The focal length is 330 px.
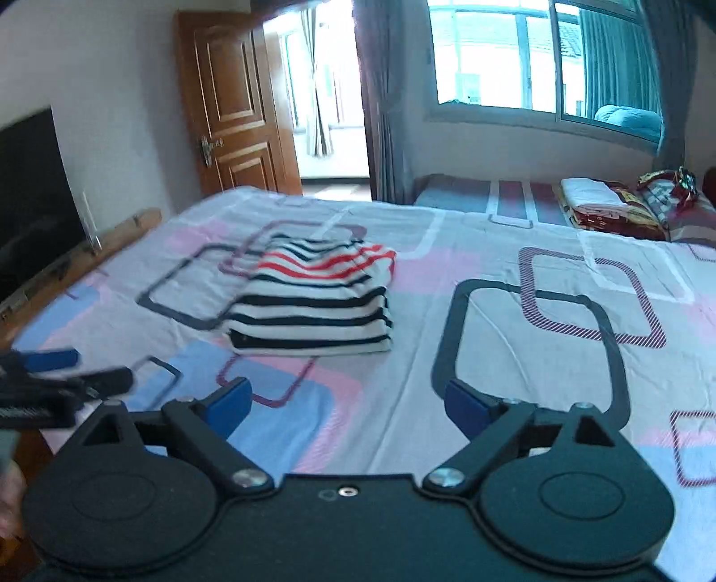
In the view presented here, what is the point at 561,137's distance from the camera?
5.146 feet

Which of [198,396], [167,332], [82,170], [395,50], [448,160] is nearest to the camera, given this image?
[198,396]

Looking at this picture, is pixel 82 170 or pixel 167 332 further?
pixel 82 170

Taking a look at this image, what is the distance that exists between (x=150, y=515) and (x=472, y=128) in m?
2.210

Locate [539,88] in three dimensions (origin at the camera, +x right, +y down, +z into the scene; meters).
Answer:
(1.197, -1.393, 1.550)

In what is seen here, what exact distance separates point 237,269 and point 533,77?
215.0cm

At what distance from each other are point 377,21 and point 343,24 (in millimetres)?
2043

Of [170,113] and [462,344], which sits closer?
[462,344]

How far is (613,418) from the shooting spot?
0.275m

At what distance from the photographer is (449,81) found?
1746mm

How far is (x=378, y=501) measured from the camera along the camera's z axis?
2.12 inches

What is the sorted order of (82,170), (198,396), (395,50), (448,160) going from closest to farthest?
(198,396) → (82,170) → (395,50) → (448,160)

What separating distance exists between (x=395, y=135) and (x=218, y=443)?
2.121 m

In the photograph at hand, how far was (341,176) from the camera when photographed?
137.46 inches

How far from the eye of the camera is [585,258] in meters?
0.540

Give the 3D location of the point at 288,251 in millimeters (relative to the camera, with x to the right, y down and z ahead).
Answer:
(-109, -92, 557)

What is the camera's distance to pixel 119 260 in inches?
27.77

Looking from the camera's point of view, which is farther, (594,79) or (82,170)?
(594,79)

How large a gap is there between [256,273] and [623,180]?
2261mm

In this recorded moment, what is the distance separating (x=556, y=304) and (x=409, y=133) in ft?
6.018

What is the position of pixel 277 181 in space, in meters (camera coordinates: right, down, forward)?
(-0.585, -0.967, 2.424)

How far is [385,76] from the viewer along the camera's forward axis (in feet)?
5.399

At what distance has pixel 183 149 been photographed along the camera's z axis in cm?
174.7
